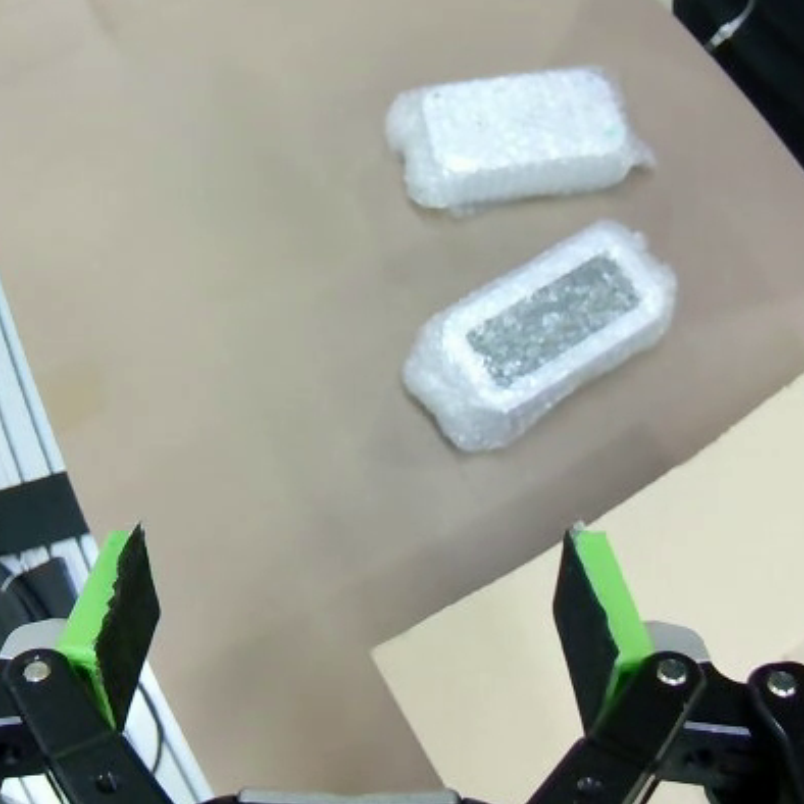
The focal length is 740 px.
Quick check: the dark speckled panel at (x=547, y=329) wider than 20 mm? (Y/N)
Y

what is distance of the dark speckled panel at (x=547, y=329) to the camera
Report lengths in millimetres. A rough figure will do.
421 mm

